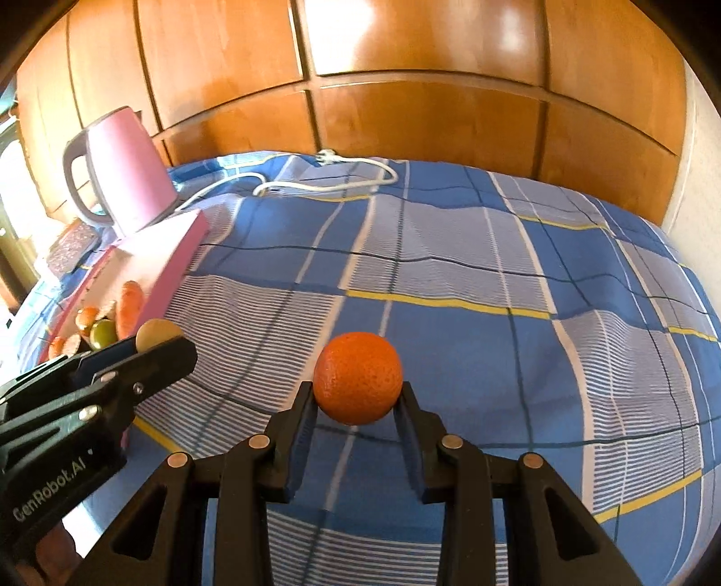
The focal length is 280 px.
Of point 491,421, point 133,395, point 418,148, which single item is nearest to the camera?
point 133,395

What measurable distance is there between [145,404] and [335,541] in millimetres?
155

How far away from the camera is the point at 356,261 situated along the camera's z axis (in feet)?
0.771

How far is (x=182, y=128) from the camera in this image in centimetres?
40.9

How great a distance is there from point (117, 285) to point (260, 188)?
9.07 inches

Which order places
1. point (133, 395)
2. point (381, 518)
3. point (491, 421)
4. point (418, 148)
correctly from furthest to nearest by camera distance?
point (418, 148) > point (491, 421) > point (381, 518) > point (133, 395)

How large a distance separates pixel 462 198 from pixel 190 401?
0.333 metres

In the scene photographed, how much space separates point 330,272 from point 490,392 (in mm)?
154

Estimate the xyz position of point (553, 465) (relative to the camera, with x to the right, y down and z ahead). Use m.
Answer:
(0.104, 0.079, 0.100)

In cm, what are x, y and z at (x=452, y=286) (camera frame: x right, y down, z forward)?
(7.5, -2.2, 20.3)

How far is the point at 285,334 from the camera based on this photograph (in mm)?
187

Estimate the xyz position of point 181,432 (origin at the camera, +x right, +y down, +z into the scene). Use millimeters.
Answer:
(-106, 73, 136)

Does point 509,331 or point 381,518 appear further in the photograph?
point 509,331

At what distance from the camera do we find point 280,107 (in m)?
0.372

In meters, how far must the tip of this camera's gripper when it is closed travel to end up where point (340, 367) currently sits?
0.034

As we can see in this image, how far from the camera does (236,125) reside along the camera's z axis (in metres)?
0.403

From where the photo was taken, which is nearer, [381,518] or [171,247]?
[381,518]

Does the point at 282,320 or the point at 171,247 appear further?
the point at 171,247

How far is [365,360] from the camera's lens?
0.329ft

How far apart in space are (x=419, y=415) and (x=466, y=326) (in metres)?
0.104

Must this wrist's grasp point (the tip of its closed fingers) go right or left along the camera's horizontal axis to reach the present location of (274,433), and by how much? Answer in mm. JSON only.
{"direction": "left", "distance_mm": 27}

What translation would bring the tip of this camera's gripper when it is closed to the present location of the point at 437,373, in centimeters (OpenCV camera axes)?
(4.7, -0.2, 2.5)

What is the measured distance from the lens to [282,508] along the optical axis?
10.7cm

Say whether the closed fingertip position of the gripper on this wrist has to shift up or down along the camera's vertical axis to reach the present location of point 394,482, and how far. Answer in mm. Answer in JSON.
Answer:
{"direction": "down", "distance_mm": 44}

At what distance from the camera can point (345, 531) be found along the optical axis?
0.099 m

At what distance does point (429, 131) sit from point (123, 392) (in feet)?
1.576

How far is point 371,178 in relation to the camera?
340 mm
